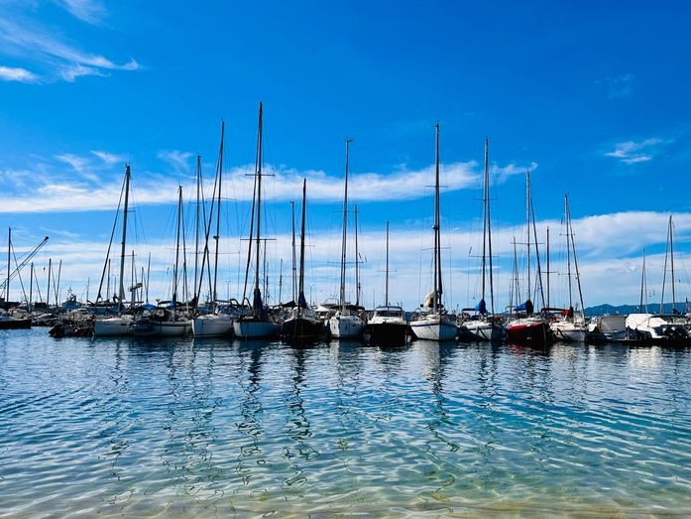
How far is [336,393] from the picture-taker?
2122 centimetres

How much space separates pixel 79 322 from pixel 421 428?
66442 millimetres

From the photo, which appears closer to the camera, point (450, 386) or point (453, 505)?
point (453, 505)

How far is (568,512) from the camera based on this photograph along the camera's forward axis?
8.41 meters

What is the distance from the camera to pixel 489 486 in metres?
9.73

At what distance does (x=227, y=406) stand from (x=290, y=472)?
8.19m

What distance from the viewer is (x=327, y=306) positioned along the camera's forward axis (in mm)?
75019

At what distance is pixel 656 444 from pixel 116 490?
11950 mm

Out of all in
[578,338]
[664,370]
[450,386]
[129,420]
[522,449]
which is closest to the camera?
[522,449]

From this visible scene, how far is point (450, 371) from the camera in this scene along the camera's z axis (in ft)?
97.1

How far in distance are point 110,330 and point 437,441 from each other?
175 ft

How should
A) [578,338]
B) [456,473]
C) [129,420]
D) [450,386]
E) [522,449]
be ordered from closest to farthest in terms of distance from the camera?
[456,473], [522,449], [129,420], [450,386], [578,338]

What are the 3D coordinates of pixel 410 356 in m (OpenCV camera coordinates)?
(4.63, 6.87, 38.70)

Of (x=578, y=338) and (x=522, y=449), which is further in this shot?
(x=578, y=338)

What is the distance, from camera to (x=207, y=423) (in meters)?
15.3

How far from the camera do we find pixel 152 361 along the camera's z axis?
113ft

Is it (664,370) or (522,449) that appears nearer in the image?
(522,449)

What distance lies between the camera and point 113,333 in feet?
194

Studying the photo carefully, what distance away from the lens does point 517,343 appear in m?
54.6

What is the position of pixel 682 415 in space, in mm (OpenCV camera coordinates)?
(10768, 4982, 17176)

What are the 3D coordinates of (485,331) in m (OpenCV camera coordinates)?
(14.62, 7.60, 57.09)

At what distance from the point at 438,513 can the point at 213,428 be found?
8.01 meters

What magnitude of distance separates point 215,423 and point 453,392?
10.1 m
